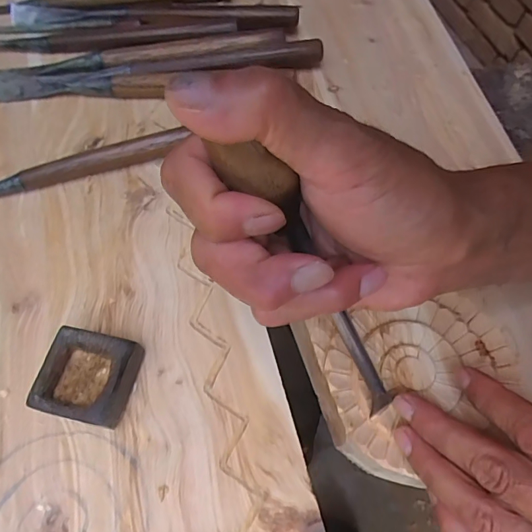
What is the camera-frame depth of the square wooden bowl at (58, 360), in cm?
25.1
